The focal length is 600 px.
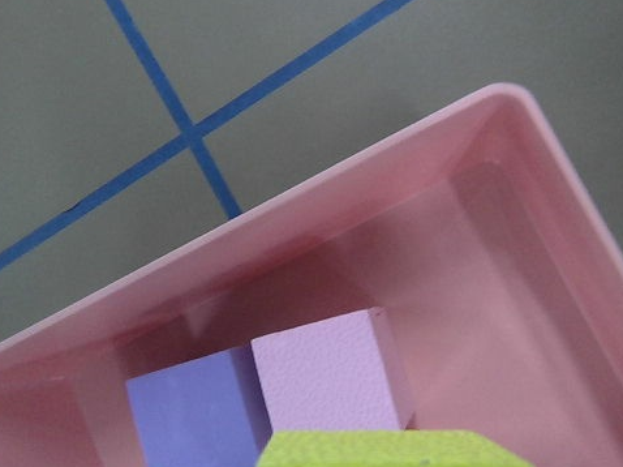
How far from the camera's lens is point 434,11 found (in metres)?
0.355

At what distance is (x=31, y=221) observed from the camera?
0.414 meters

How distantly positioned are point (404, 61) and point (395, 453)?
0.275 meters

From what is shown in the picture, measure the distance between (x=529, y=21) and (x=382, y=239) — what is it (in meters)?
0.151

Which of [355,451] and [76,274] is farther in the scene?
[76,274]

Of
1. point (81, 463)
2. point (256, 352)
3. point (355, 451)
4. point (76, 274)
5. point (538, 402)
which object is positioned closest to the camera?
point (355, 451)

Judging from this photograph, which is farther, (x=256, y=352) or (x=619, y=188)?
(x=619, y=188)

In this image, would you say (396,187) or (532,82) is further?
(532,82)

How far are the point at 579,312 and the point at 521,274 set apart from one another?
0.117 feet

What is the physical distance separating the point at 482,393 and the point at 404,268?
0.267 ft

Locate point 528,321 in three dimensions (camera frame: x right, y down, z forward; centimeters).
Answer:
(11.9, 4.8, 32.5)

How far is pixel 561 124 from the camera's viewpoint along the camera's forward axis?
0.333m

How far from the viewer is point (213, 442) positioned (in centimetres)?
30.4

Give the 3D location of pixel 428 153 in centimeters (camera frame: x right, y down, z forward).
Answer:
(5.5, -3.8, 27.9)

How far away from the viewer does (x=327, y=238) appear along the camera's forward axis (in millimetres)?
352

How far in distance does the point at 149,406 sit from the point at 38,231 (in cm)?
16.7

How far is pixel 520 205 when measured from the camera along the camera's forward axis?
0.328m

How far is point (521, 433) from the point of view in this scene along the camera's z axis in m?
0.322

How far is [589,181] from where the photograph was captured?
0.328 metres

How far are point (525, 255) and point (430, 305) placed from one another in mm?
60

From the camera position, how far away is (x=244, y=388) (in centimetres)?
30.4

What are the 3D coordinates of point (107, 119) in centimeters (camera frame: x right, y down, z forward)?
(-13.5, -7.6, 40.5)

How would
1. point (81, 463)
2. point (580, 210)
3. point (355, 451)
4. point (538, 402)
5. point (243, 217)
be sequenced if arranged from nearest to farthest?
point (355, 451) → point (580, 210) → point (243, 217) → point (538, 402) → point (81, 463)
